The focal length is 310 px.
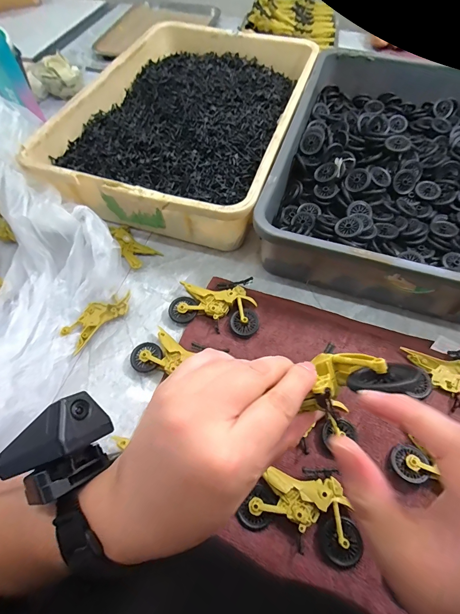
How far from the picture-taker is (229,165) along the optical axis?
513 millimetres

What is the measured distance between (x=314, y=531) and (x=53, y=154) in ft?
2.024

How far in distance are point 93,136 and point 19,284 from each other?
0.907 feet

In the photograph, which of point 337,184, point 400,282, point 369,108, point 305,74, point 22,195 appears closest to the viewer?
point 400,282

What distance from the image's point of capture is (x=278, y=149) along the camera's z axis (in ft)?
1.503

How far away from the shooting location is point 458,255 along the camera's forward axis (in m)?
0.452

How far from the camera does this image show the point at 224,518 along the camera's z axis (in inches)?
5.72

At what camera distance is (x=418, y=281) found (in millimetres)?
379

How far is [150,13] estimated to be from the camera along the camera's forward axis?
90.6cm

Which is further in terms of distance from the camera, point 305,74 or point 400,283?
point 305,74

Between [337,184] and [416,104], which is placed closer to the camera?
[337,184]

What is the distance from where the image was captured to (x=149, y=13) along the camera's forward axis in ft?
2.968

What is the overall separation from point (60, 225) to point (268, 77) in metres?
0.520

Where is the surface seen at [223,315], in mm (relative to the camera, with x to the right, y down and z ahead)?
(-8, 11, 411)

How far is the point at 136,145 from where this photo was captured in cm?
51.4

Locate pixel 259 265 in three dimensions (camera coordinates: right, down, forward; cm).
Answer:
(4.4, -6.2, 46.9)

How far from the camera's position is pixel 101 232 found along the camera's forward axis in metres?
0.405

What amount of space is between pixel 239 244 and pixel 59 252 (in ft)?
0.852

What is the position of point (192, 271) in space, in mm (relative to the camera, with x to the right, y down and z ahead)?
(-55, -53, 466)

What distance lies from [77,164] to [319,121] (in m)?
0.429

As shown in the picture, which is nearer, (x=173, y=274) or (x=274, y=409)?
(x=274, y=409)

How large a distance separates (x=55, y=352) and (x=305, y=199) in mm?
429

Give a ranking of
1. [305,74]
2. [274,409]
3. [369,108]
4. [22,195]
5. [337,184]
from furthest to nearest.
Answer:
[369,108] > [305,74] > [337,184] > [22,195] > [274,409]
